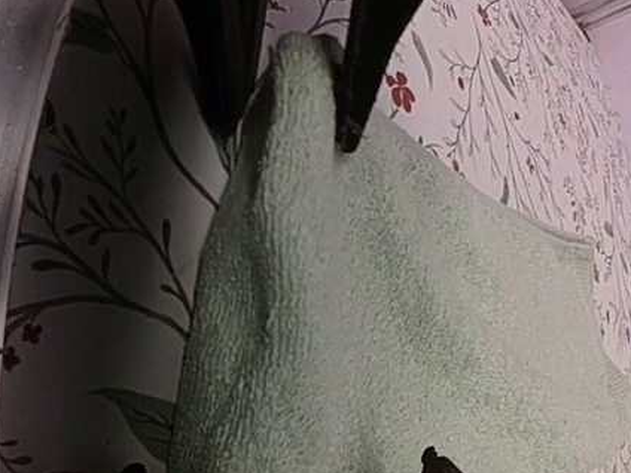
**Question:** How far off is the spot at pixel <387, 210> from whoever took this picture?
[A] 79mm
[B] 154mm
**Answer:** [B]

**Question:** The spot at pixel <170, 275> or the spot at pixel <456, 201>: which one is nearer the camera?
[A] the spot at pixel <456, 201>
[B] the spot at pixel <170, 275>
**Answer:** [B]

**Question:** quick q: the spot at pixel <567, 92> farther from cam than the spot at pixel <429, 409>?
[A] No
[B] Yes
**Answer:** [B]

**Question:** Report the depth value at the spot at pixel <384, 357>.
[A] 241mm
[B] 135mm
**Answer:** [B]

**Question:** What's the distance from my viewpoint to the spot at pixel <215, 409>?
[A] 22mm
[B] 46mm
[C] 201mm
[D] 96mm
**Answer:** [D]

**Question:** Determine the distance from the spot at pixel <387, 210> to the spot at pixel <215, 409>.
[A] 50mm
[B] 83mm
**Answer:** [B]

